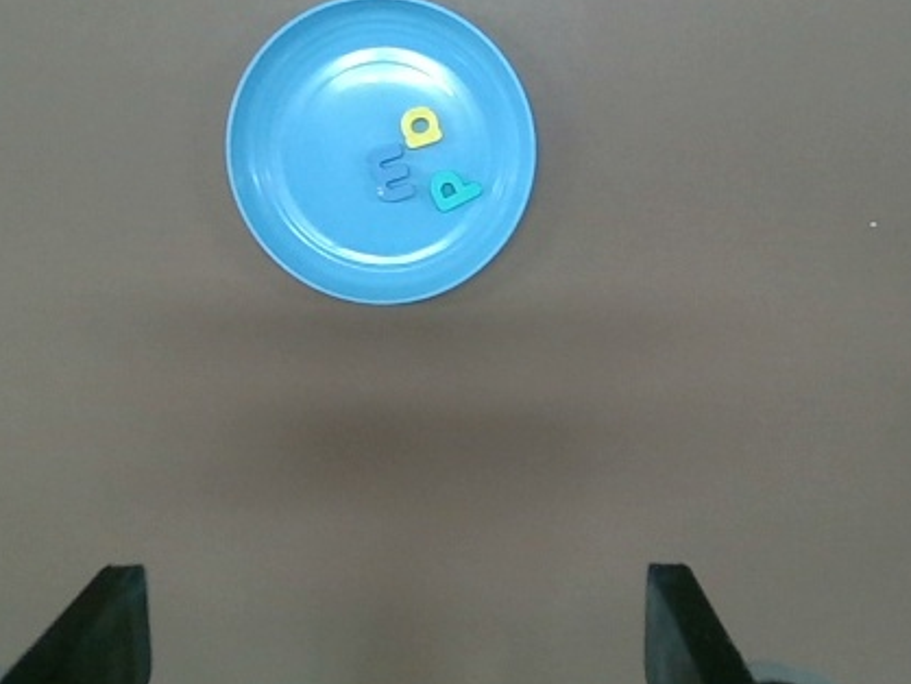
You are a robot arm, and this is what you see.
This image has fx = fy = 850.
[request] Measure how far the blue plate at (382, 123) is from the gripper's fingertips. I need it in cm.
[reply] 42.3 cm
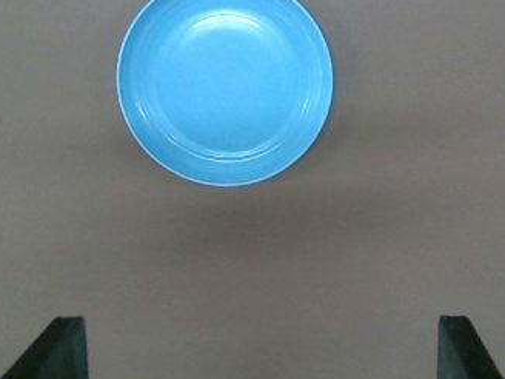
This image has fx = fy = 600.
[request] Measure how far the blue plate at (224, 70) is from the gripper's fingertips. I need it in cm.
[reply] 41.7 cm
